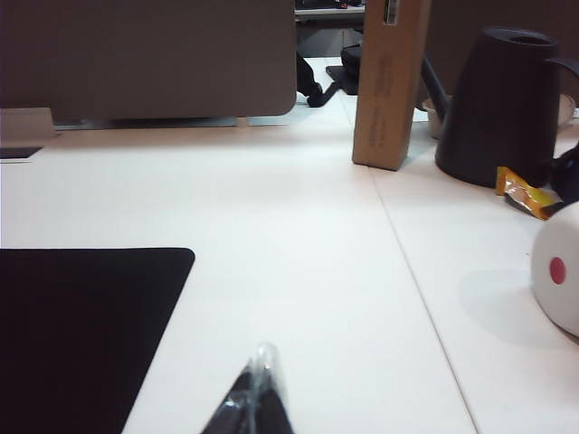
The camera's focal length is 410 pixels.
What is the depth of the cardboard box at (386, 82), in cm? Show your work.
True size ≈ 7.6 cm
Edge pixels: (359, 79), (418, 86)
Size in pixels = sqrt((418 - 359)^2 + (86 - 79)^2) = 59 px
Depth = focal length * true size / size in pixels = 410 * 7.6 / 59 = 52.8 cm
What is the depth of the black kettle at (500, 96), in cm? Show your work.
True size ≈ 16.2 cm
Edge pixels: (500, 28), (500, 165)
Size in pixels = 165 - 28 = 137 px
Depth = focal length * true size / size in pixels = 410 * 16.2 / 137 = 48.5 cm
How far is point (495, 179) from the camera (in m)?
0.503
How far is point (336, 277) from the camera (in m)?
0.365
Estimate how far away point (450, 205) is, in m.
0.476
